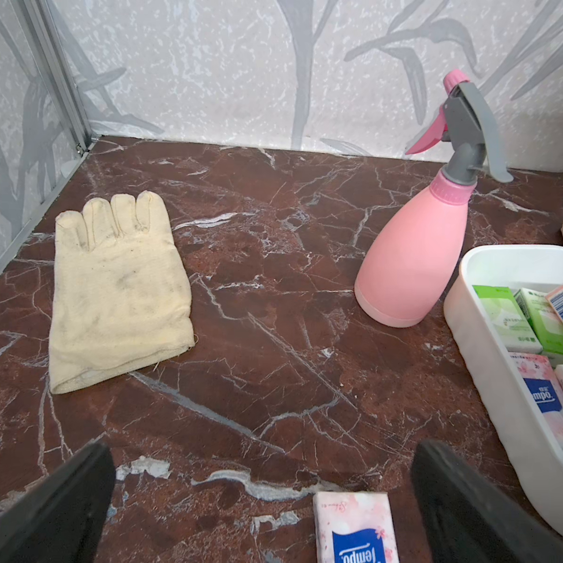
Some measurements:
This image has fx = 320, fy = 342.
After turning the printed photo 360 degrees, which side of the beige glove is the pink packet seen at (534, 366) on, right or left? right
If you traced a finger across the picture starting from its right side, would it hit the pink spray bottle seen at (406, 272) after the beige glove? no
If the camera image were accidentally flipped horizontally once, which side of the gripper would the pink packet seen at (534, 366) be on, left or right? left
